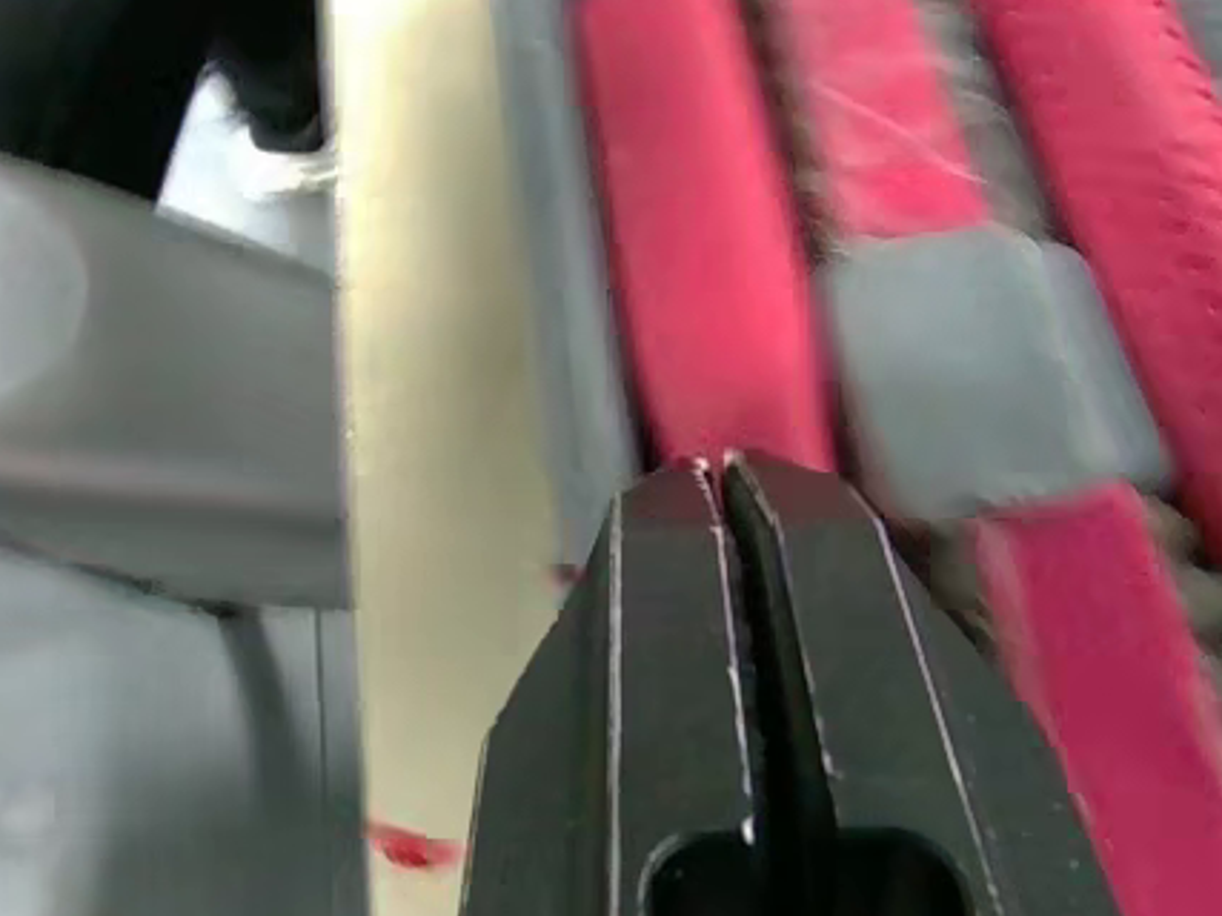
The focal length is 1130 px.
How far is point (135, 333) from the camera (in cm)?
26.1
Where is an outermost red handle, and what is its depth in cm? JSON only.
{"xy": [679, 198], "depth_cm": 12.0}
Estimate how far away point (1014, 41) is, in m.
0.130
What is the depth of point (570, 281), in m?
0.122
